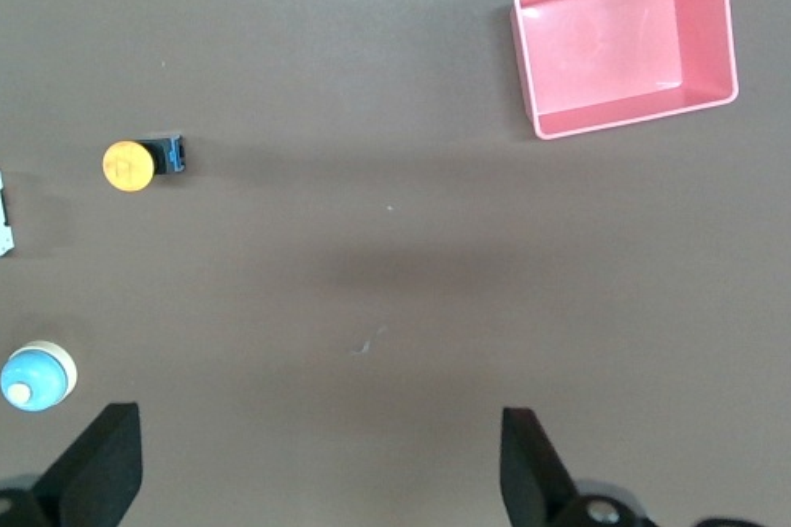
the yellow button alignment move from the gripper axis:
Left: 7in / up: 2in
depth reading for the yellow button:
18in
